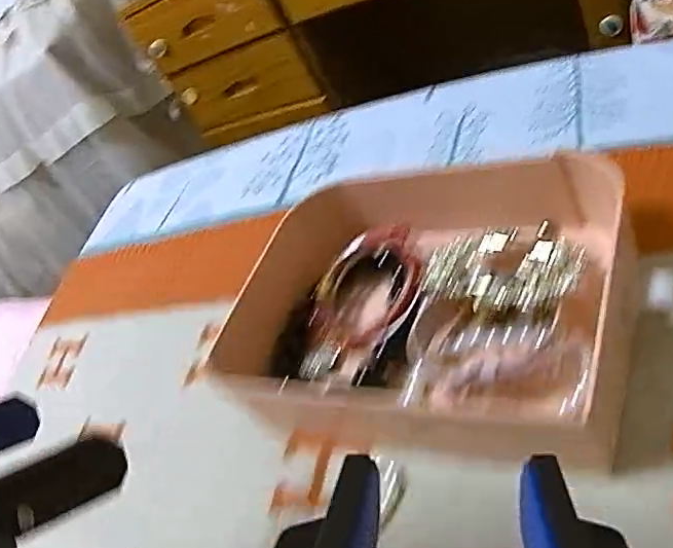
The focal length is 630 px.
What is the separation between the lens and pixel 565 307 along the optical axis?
23.9cm

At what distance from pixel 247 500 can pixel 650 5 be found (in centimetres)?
63.3

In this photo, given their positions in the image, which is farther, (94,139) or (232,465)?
(94,139)

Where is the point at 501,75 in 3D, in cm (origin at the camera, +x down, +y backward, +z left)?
(-14.4, -42.4, -11.4)

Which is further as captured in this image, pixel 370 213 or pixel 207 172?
pixel 207 172

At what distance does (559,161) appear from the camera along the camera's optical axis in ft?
0.86

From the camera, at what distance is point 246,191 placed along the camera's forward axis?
476 mm

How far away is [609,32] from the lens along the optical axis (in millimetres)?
870

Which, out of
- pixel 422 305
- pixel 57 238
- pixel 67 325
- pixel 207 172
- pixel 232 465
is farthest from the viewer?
pixel 57 238

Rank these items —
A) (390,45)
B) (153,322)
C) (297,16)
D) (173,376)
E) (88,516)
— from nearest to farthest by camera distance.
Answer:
(88,516) < (173,376) < (153,322) < (297,16) < (390,45)

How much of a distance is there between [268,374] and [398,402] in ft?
0.36

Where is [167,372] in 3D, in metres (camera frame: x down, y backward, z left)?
(0.059, -0.373, 0.104)

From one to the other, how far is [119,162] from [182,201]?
34.97 inches

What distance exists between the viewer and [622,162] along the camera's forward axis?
306 millimetres

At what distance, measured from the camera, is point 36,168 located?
4.649 ft

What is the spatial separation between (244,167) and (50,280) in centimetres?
143.8

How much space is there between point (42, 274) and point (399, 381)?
169.2 cm

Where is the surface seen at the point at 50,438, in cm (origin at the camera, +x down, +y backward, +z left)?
(10.8, -39.3, 20.1)

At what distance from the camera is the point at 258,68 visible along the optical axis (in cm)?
115.6

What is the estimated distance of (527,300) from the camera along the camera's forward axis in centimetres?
24.0

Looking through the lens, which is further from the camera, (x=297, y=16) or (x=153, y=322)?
(x=297, y=16)

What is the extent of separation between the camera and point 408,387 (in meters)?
0.27

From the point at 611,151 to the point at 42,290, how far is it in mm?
1794
